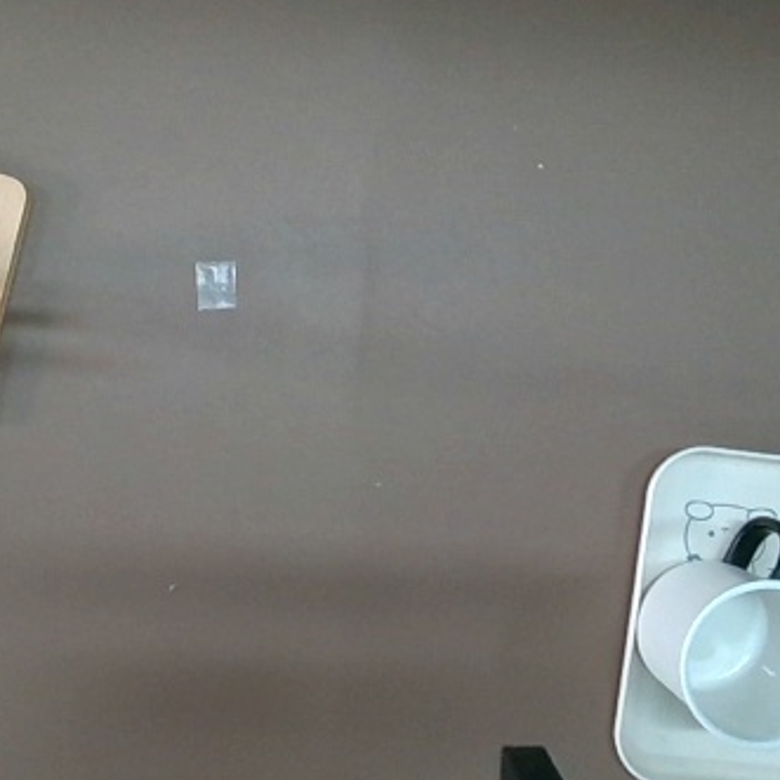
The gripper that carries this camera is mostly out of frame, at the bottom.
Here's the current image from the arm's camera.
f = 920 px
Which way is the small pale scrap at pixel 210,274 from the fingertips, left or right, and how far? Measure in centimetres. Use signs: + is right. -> -4.3
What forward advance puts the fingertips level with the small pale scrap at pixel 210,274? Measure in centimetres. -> 42.1
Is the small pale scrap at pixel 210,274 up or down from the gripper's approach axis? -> up
